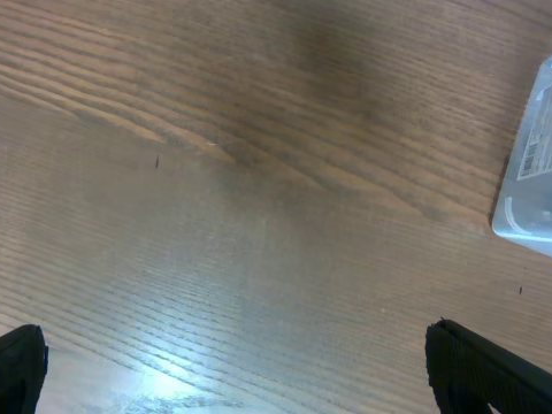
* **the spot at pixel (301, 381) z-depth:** 29.8 cm.
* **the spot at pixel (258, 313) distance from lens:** 29.9 cm.
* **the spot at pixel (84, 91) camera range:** 29.9 cm.
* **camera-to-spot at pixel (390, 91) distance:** 32.5 cm.
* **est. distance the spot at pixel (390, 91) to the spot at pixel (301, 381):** 25.1 cm.
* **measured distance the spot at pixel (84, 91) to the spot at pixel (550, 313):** 42.9 cm.
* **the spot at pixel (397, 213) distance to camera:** 31.7 cm.
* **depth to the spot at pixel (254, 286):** 30.1 cm.
